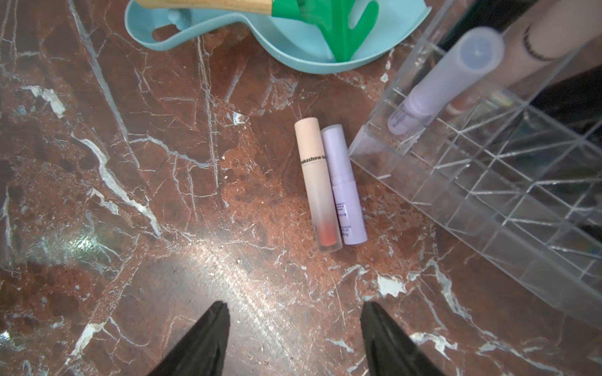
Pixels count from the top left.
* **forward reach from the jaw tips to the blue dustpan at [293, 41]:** 13.8 cm.
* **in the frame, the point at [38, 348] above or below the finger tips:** Below.
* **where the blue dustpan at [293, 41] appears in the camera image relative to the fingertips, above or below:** Above.
